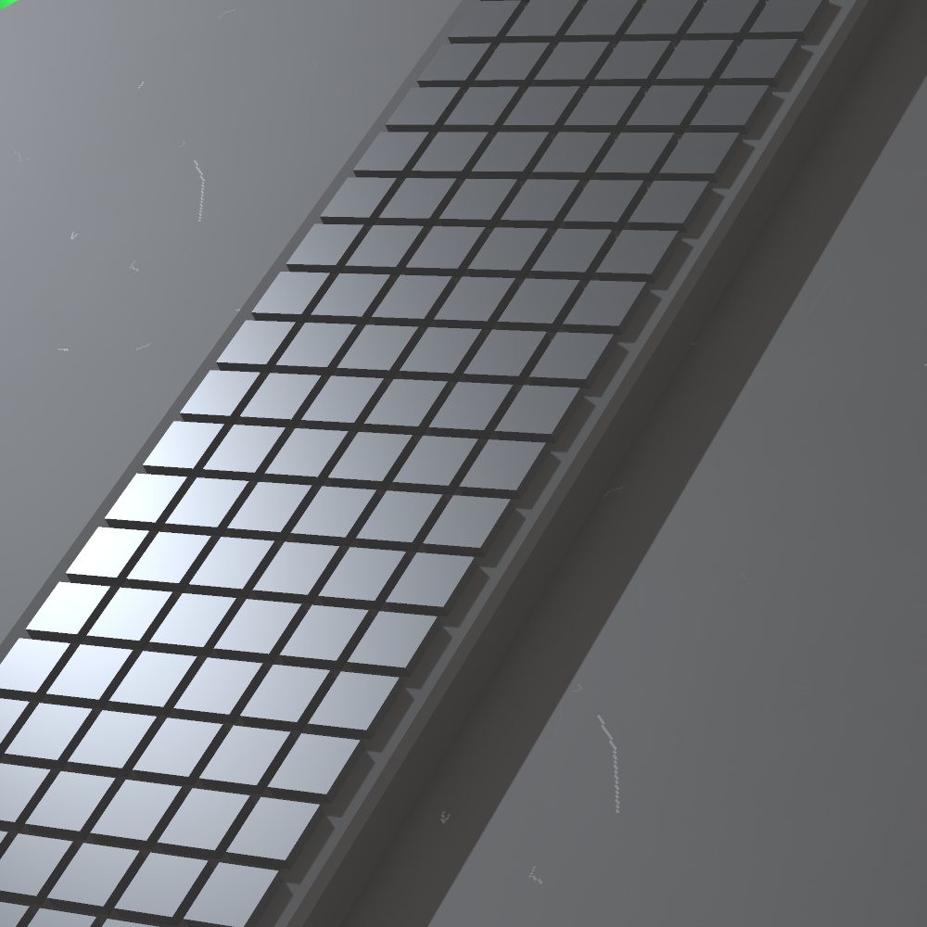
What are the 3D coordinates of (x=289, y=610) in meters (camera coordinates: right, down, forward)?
(-0.040, 0.034, 0.850)

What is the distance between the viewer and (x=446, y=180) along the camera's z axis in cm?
96.1

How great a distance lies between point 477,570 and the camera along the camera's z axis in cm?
84.0

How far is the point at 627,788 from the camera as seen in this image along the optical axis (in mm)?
790

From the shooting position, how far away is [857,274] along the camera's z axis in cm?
89.5

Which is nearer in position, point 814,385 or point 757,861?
point 757,861

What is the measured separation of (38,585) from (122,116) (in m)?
0.207

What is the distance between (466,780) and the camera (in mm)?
810

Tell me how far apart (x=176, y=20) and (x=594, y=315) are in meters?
0.268

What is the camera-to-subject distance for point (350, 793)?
31.46 inches

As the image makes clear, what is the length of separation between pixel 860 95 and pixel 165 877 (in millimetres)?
292

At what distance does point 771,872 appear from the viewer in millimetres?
755

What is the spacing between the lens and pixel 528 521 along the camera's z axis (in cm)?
84.7

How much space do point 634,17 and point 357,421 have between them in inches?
6.36

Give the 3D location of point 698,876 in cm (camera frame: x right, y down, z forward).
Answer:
(4.8, 8.5, 76.2)

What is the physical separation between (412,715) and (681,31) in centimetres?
24.6

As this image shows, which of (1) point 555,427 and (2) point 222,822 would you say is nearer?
(2) point 222,822

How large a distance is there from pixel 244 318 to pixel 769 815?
247mm

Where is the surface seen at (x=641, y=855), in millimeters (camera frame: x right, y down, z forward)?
(37, 82, 773)

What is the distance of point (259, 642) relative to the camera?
84.5 centimetres
